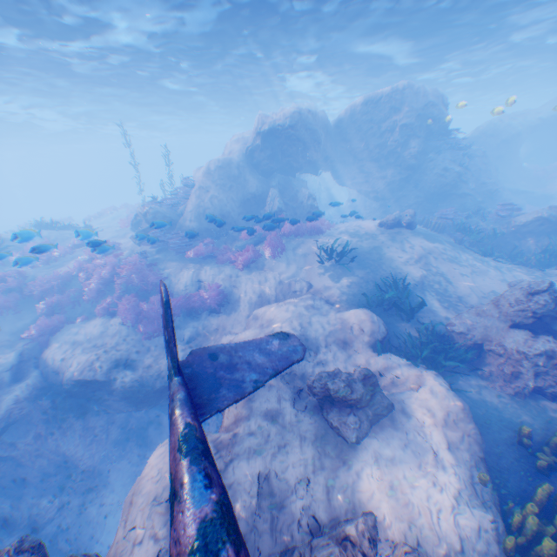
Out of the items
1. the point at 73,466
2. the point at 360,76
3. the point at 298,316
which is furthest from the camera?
the point at 360,76

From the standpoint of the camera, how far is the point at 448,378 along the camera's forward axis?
739 centimetres

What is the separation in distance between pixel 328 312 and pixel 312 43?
59.4ft

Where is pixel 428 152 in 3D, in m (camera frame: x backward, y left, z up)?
(-19.14, -10.32, 8.64)

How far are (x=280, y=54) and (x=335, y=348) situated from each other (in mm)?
20670

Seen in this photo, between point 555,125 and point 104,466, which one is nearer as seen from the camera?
point 104,466

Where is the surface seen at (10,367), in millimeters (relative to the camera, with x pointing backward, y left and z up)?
(-9906, 9550, -3173)

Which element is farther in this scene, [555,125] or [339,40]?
[555,125]

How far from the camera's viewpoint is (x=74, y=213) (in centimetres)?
5375

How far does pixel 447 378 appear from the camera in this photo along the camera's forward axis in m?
7.39

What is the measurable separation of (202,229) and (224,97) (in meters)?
21.0

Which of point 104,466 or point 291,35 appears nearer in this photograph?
point 104,466

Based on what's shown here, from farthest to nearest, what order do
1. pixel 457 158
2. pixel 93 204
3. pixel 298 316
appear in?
pixel 93 204 > pixel 457 158 > pixel 298 316

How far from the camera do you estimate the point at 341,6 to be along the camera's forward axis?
13.9m

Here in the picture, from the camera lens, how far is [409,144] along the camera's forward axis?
18.3 meters

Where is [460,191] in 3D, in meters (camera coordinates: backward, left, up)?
(-18.59, -12.17, 5.84)

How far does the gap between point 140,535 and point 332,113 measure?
50.1 m

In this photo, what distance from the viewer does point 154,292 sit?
13.5 meters

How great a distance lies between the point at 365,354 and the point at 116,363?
8.75m

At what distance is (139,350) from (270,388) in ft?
23.7

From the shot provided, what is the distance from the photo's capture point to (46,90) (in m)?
22.8

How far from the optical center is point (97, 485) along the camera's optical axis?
1125 cm

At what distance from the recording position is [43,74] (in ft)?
64.1
